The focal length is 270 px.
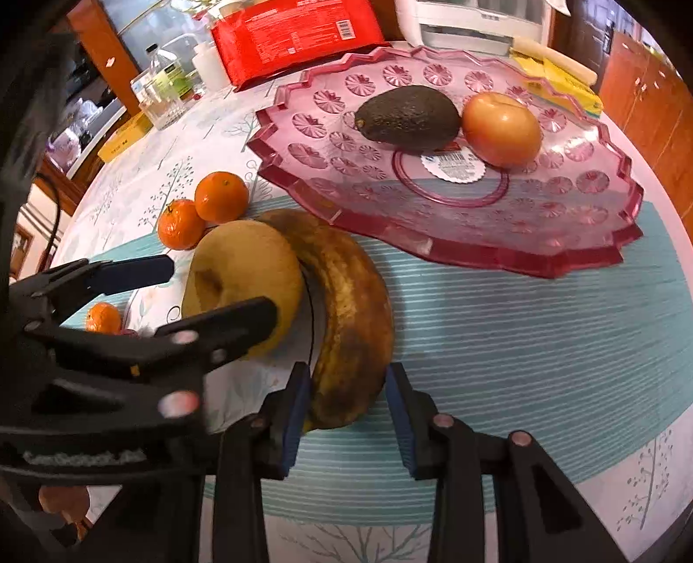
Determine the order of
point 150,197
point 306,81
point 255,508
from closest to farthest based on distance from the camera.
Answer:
point 255,508, point 306,81, point 150,197

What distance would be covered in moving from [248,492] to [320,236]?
117mm

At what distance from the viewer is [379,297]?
123 mm

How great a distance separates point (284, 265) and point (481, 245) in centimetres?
8.0

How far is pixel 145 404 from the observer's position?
44 mm

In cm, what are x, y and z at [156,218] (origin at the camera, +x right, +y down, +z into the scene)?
(-21.4, -7.6, 24.3)

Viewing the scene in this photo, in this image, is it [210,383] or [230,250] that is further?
[210,383]

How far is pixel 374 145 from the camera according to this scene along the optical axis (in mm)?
206

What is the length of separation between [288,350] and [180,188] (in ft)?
0.799

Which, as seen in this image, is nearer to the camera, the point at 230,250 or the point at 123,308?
the point at 230,250

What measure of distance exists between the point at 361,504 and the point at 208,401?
4.51 inches

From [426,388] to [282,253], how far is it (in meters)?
0.100

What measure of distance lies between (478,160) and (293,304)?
18.9 centimetres

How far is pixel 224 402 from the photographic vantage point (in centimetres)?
14.4

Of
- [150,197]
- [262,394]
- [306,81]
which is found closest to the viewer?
[262,394]

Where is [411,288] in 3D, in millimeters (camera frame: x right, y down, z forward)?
(39, 4, 157)

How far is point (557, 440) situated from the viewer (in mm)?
98

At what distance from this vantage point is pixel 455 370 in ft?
0.431

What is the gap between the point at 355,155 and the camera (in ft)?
0.627

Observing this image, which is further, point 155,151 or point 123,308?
point 155,151

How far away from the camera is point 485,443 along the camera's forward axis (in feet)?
0.197

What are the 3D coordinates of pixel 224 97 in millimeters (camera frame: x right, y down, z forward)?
(-228, -353, 380)

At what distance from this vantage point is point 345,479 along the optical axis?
115 mm
